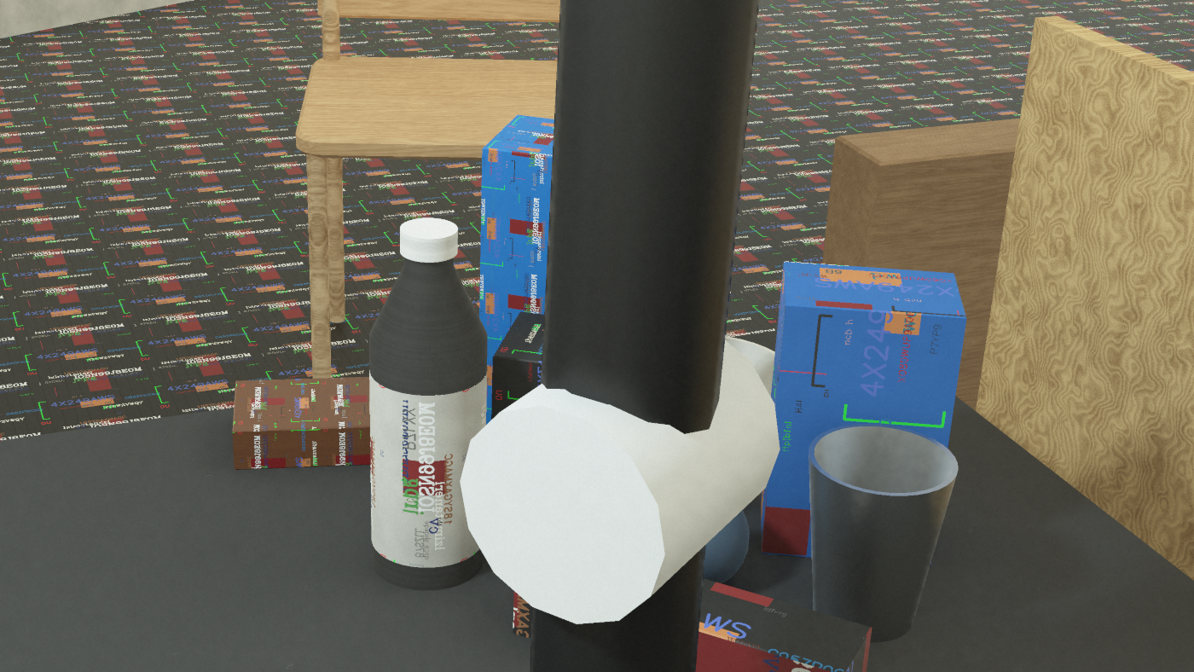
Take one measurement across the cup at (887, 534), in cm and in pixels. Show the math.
True size ~ 6.7 cm
Edge pixels: (810, 512), (933, 548)
Size in the image = sqrt((933 - 810)**2 + (548 - 512)**2) = 128 px
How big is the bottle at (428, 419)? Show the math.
True size ~ 20.8 cm
Edge pixels: (428, 218), (428, 590)
Size in the image = 590 - 218 = 372 px
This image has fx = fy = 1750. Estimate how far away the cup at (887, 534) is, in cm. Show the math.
Depth = focal length * true size / size in the image = 1750 * 6.7 / 128 = 91.6 cm
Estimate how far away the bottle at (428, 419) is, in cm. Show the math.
Depth = focal length * true size / size in the image = 1750 * 20.8 / 372 = 97.8 cm
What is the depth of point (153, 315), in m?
2.99
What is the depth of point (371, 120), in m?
2.54
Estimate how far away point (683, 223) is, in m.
0.64
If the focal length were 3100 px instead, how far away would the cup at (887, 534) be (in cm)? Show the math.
Depth = focal length * true size / size in the image = 3100 * 6.7 / 128 = 162.3 cm
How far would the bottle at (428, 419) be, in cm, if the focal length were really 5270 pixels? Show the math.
Depth = focal length * true size / size in the image = 5270 * 20.8 / 372 = 294.7 cm
